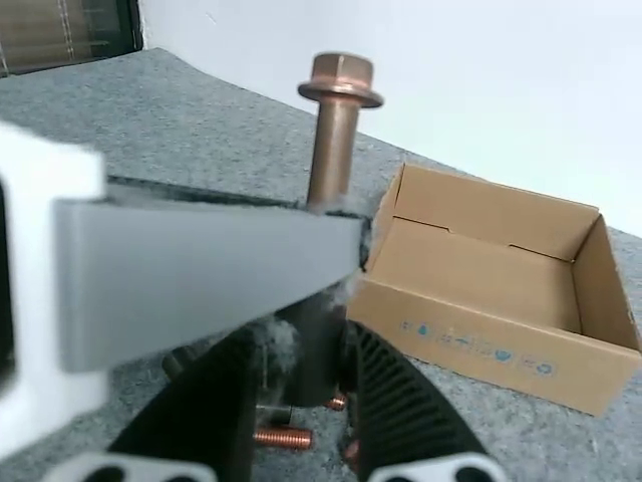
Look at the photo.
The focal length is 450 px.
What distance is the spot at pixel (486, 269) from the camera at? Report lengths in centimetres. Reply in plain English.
From the viewpoint of this photo, the spot at pixel (486, 269) is 35.9 cm away.

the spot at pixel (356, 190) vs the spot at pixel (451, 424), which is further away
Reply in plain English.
Of the spot at pixel (356, 190) and the spot at pixel (451, 424), the one with the larger depth is the spot at pixel (356, 190).

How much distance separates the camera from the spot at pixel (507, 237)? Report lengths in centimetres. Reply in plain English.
The range from the camera to the spot at pixel (507, 237) is 37.6 cm.

